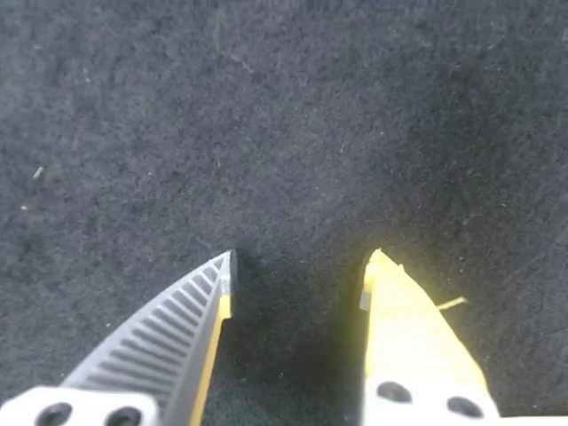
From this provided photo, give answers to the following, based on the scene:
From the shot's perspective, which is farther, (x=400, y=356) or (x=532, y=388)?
(x=532, y=388)

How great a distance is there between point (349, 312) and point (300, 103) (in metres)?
0.069

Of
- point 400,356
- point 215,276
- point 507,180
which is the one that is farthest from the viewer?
point 507,180

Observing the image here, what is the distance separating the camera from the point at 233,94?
115mm

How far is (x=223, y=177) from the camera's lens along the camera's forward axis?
120 mm

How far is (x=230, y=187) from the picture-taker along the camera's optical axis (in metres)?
0.121

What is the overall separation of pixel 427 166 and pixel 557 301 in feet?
0.232

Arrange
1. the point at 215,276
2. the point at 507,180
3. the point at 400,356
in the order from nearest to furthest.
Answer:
the point at 400,356 < the point at 215,276 < the point at 507,180

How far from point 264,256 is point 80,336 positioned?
0.063 meters

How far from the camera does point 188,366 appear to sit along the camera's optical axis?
3.08 inches

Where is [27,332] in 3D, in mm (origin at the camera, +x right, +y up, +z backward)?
(-77, -39, -126)

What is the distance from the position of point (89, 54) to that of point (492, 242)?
0.135 metres

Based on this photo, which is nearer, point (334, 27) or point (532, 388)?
point (334, 27)

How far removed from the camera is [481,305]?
5.43 inches

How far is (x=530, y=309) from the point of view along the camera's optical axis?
141 millimetres

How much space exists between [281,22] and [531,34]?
0.246 feet

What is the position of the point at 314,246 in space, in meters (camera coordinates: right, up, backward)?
(0.013, -0.012, -0.128)

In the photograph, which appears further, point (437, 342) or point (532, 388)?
point (532, 388)

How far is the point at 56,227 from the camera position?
119 millimetres

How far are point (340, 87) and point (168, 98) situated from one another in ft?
0.162

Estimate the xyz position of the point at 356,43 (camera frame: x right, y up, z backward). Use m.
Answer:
(0.023, 0.047, -0.115)

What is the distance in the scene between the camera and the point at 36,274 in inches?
4.80

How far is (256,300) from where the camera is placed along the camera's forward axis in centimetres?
13.0
